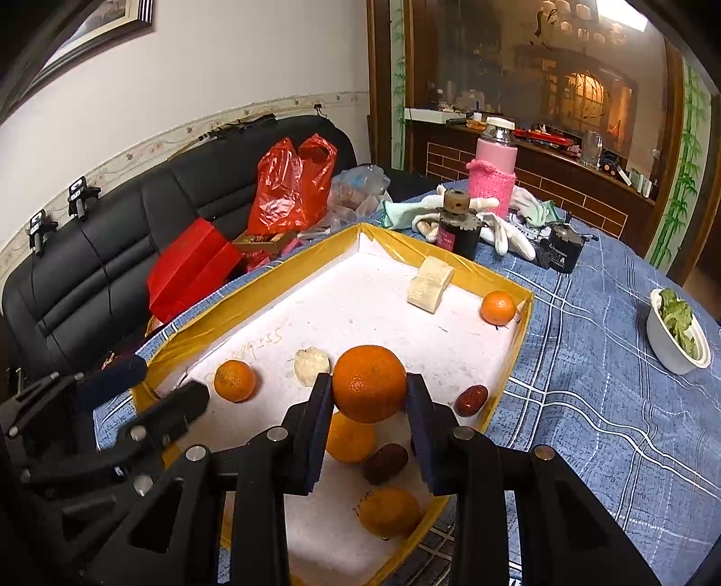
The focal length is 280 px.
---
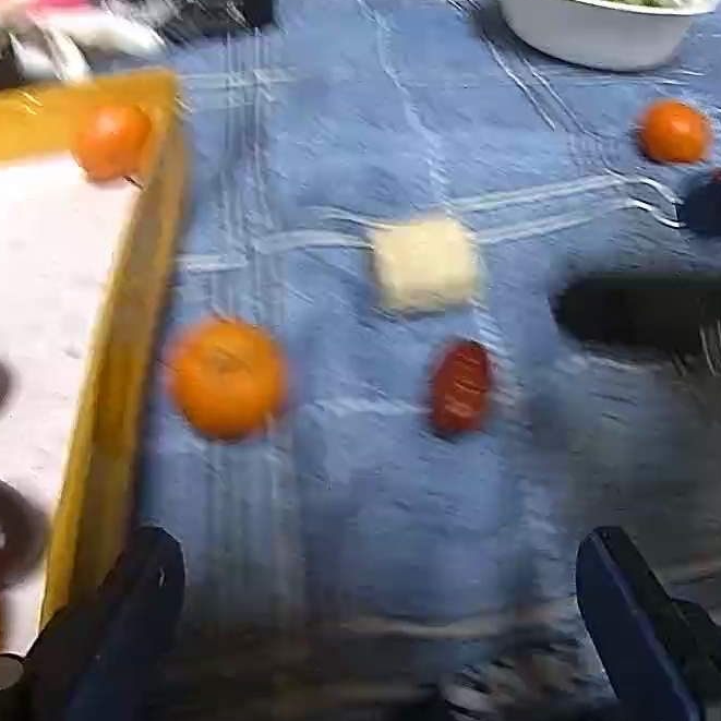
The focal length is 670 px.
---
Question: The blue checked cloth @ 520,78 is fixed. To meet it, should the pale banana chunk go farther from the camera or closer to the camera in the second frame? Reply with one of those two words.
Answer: farther

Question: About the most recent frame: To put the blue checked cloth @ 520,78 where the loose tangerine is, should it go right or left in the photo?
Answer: left

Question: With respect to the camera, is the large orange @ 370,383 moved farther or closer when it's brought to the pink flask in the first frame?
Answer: farther

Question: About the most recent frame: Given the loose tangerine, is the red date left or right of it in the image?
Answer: right

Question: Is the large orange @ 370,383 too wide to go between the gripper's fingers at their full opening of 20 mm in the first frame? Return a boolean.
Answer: true

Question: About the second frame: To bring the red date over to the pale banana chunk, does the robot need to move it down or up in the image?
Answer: up

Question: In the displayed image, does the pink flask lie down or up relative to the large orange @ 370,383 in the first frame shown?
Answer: up

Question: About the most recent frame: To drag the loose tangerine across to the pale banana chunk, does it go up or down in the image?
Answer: up

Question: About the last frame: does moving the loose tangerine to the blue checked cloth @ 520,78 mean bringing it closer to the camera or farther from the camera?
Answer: farther

